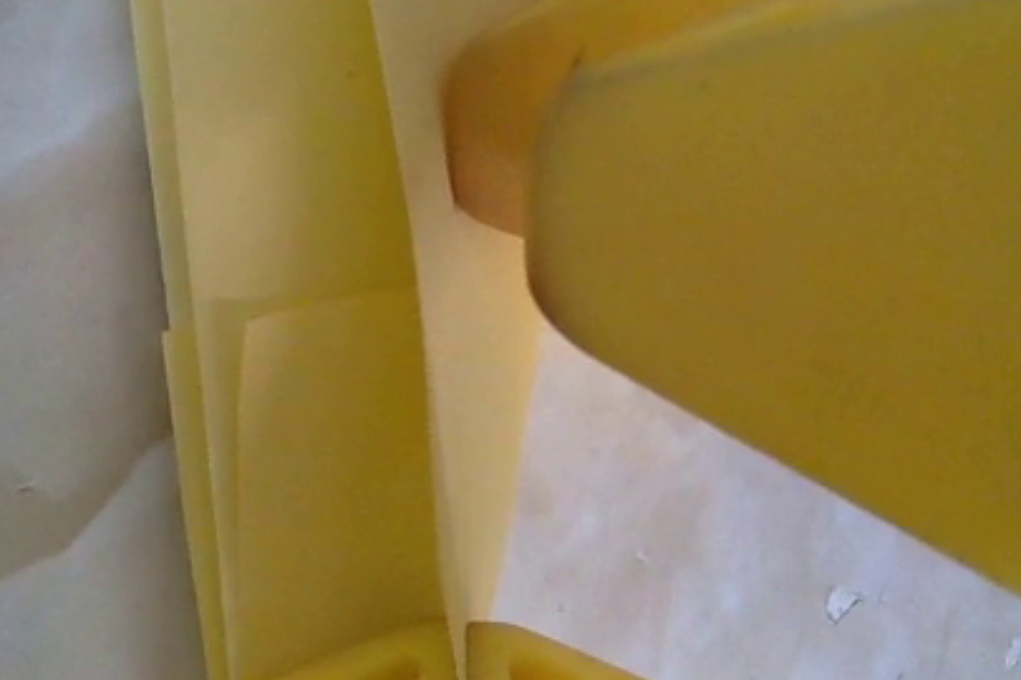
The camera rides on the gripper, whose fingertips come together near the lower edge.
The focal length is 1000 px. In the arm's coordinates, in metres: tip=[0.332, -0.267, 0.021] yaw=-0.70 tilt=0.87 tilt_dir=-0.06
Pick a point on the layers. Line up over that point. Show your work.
Layers: pixel (273, 79)
Spot straight below the gripper: (422, 658)
Offset right in the image ~ -0.019 m
Offset up in the image ~ 0.053 m
Image right, in the arm's axes = (cos(yaw), sin(yaw)) = (cos(-0.70), sin(-0.70)) = (0.765, -0.644)
Image up, in the arm's axes = (-sin(yaw), cos(yaw)) = (0.644, 0.765)
Move = offset right * image right + offset up * image up = -0.019 * (0.765, -0.644) + 0.053 * (0.644, 0.765) = (0.020, 0.053) m
Goal = tip + move = (0.332, -0.267) + (0.020, 0.053) = (0.352, -0.214) m
Distance to move = sqrt(0.020**2 + 0.053**2) = 0.057 m
Lined up before moving (within 0.02 m)? 0.057 >= 0.02, so no
